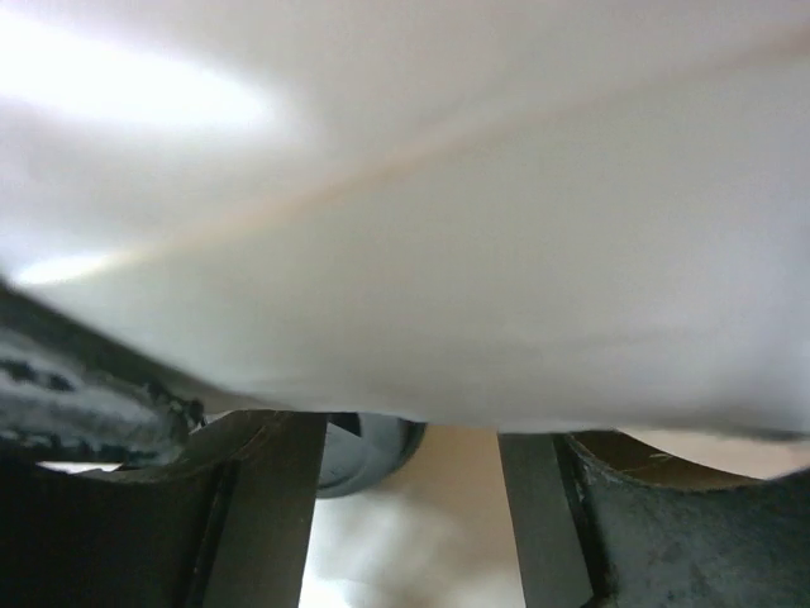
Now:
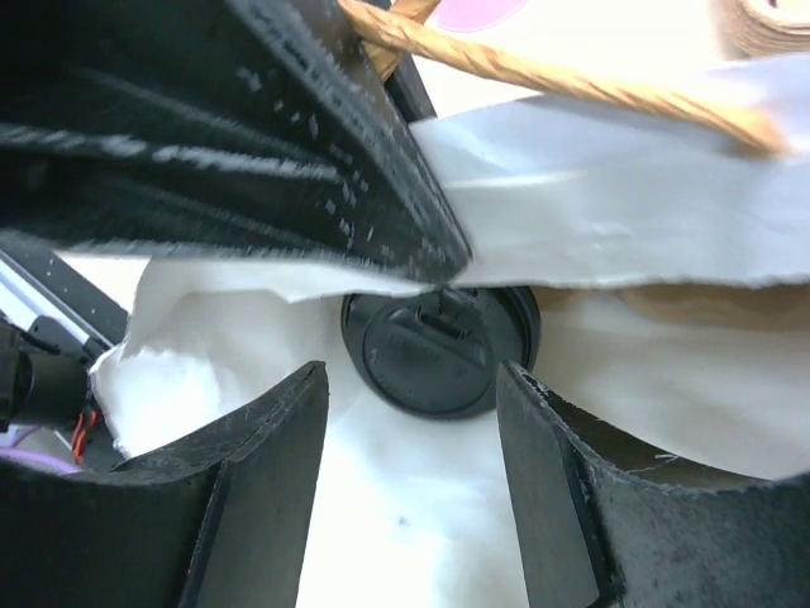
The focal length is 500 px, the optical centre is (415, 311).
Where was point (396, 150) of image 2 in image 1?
moved
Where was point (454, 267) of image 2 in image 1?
moved
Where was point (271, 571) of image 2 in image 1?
on the gripper
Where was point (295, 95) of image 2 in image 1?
moved
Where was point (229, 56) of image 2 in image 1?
moved
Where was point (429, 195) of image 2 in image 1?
moved
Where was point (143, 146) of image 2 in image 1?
moved
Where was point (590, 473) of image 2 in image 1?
on the gripper
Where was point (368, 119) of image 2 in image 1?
moved
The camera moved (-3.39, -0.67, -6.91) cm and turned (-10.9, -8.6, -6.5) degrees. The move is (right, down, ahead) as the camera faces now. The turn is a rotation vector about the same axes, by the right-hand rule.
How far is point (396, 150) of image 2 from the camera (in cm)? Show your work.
Match in image 1: it moved, so can't triangulate
Depth by eye: about 7.7 cm
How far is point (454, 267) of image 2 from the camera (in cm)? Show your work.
Match in image 1: it moved, so can't triangulate
Depth by eye: about 10.0 cm
